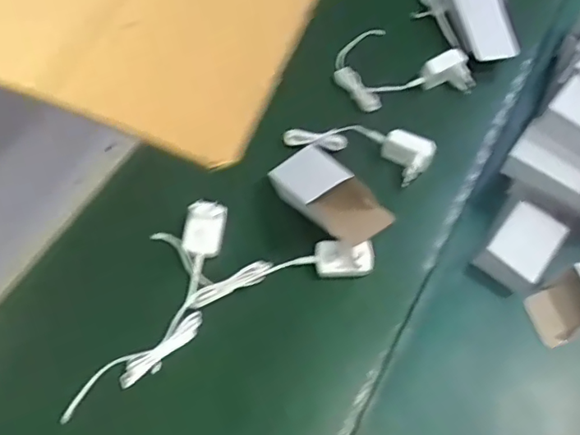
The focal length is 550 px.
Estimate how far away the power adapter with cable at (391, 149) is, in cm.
71.0
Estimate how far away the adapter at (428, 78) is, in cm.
79.1
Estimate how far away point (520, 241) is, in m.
0.622
